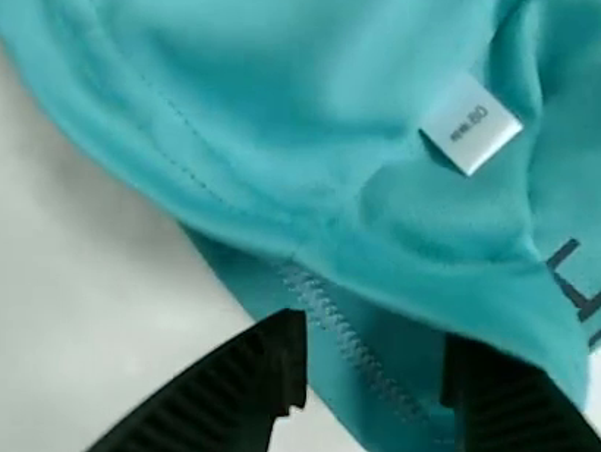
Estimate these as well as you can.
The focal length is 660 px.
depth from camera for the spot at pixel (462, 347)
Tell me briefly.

Somewhere near 12 cm.

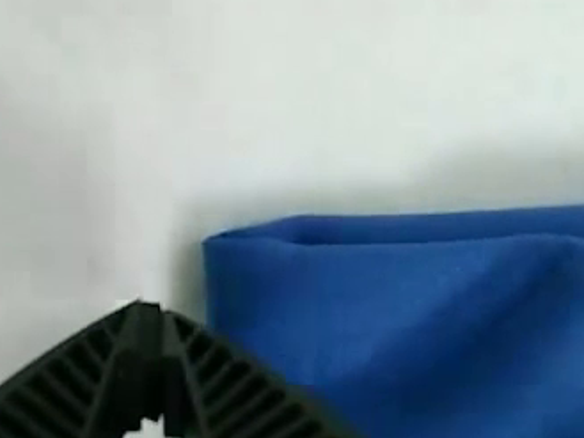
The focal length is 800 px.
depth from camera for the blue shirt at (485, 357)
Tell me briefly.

Somewhere near 14 cm.

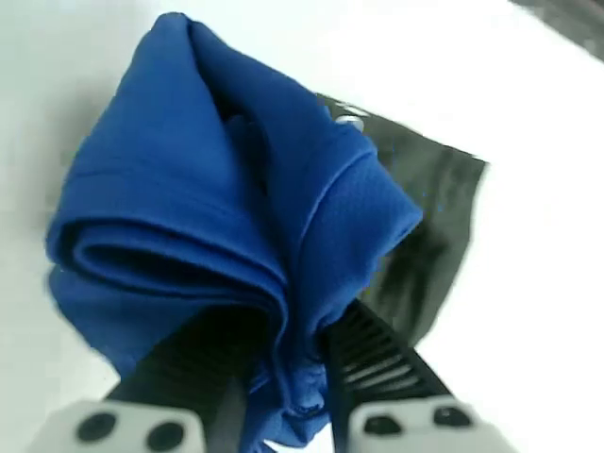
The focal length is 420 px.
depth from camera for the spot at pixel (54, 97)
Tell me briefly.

Somewhere near 25 cm.

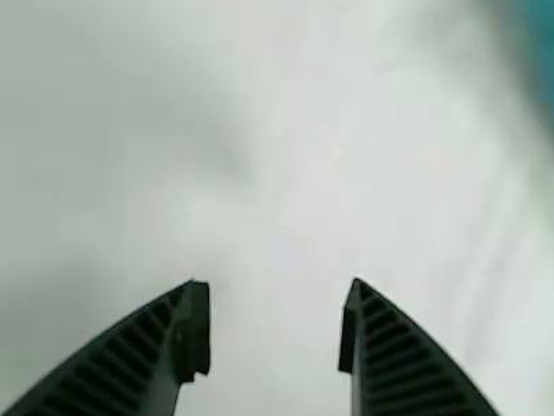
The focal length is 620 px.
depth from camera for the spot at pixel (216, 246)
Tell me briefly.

Somewhere near 16 cm.

